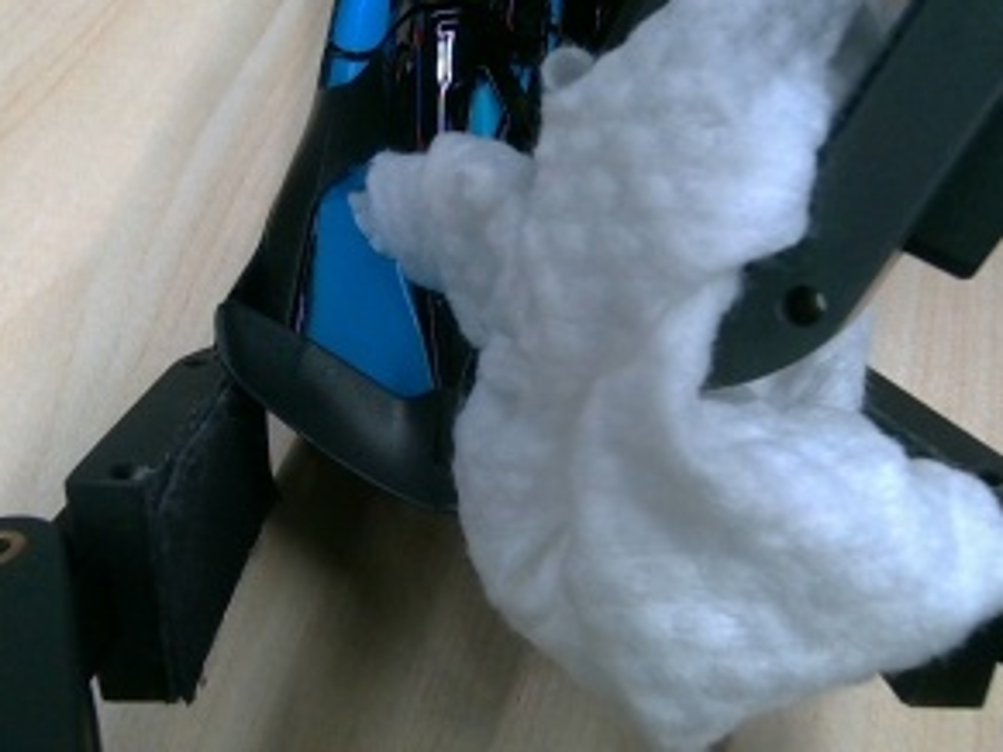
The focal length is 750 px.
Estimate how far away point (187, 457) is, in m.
0.071
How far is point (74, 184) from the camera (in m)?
0.126
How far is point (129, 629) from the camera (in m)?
0.067
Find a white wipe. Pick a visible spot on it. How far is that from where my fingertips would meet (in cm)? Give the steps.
Where the fingertips would meet: at (508, 388), depth ≈ 11.4 cm
White wipe: at (725, 553), depth ≈ 5.3 cm
Ahead = object depth − fingertip depth = 5.3 − 11.4 = -6.1 cm
Right of the fingertips ≈ 1.0 cm
Down from the fingertips ≈ 0.8 cm
Straight-line distance = √(ahead² + right² + down²) = √((-6.1)² + 1.0² + 0.8²) = 6.2 cm
